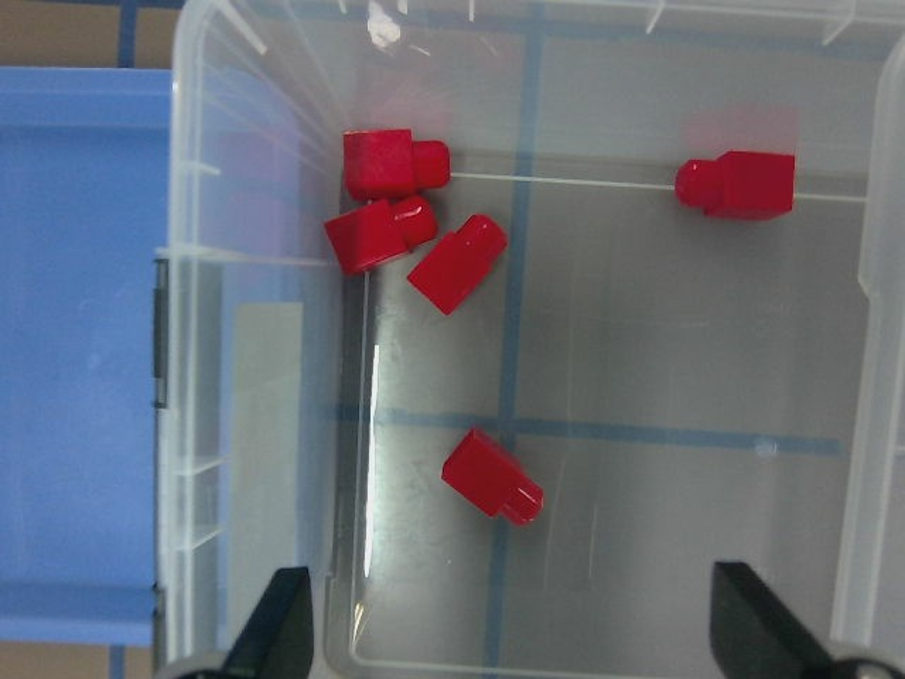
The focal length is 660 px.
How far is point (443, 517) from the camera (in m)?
0.40
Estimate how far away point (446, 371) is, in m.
0.40
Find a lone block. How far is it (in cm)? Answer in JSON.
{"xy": [492, 476], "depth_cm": 37.0}
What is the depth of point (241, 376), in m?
0.27
